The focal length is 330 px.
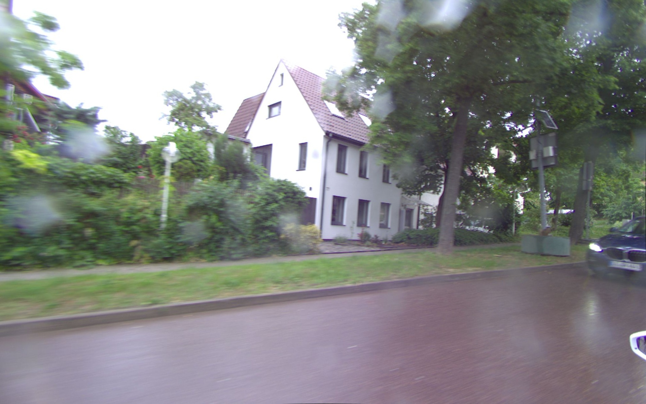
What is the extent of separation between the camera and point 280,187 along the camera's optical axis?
440 inches

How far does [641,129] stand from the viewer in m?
12.1

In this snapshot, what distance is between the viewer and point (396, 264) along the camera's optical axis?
22.2 ft

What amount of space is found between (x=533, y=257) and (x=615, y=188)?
1883 centimetres

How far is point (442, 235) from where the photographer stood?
8.75 metres

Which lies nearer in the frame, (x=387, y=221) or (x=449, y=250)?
(x=449, y=250)

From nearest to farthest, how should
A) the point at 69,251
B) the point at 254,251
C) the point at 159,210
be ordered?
the point at 69,251
the point at 159,210
the point at 254,251

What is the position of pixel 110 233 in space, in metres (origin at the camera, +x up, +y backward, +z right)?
(-0.70, -8.21, -5.33)

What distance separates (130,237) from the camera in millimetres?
8505

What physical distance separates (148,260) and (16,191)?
379 centimetres

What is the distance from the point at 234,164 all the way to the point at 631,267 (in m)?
12.6

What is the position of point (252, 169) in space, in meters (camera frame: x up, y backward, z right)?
(1.46, -14.41, -3.19)

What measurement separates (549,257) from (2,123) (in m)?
11.5

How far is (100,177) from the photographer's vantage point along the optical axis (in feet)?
32.7

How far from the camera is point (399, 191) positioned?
20.7 m

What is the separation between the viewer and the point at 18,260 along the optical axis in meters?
7.10

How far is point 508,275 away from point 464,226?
956cm

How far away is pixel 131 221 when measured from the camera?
8.33m

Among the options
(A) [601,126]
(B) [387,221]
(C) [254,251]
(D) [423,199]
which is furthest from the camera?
(D) [423,199]

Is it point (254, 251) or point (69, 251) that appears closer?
point (69, 251)

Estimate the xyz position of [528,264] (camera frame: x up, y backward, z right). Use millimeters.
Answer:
(-1363, -7871, 4820)

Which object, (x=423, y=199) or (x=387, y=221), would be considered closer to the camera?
(x=387, y=221)

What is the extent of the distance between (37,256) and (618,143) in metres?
18.3
